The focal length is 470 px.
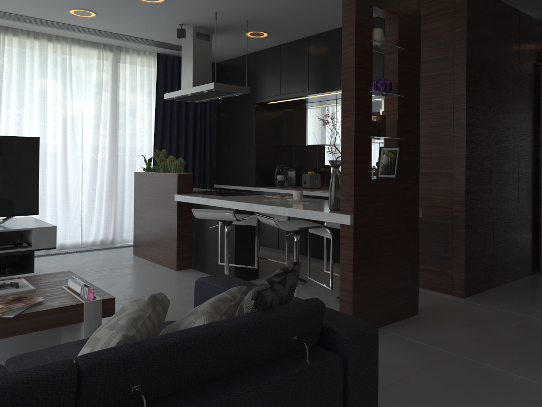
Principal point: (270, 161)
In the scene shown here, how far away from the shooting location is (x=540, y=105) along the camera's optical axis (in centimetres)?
468

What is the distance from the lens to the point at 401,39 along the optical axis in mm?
3222

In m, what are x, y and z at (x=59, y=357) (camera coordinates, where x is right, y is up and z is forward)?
(-0.82, -0.76, 1.82)

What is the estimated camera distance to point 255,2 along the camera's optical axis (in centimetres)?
429

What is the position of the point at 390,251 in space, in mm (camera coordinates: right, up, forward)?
(804, -604, 3148)

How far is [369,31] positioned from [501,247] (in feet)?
8.11

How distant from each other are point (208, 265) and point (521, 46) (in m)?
3.65

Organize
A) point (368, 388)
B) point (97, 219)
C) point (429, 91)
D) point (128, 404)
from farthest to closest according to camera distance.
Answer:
point (97, 219) → point (429, 91) → point (368, 388) → point (128, 404)

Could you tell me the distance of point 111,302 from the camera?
99.1 inches

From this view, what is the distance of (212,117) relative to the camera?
6920 millimetres

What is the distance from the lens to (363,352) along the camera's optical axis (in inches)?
63.8

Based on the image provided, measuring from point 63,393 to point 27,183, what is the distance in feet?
11.6

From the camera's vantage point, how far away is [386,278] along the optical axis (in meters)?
3.12

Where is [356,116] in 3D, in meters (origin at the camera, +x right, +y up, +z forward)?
(0.53, 0.28, 2.92)

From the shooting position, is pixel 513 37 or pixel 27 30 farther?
pixel 27 30

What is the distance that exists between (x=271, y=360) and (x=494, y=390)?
4.51ft

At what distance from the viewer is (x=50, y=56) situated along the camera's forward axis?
5551mm

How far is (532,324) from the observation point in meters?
3.18

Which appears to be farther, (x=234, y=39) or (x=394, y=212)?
(x=234, y=39)

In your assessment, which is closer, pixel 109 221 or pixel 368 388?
pixel 368 388

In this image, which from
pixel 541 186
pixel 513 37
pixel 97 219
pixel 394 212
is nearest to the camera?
pixel 394 212

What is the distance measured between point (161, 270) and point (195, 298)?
2.46 meters

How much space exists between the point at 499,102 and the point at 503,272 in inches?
60.4
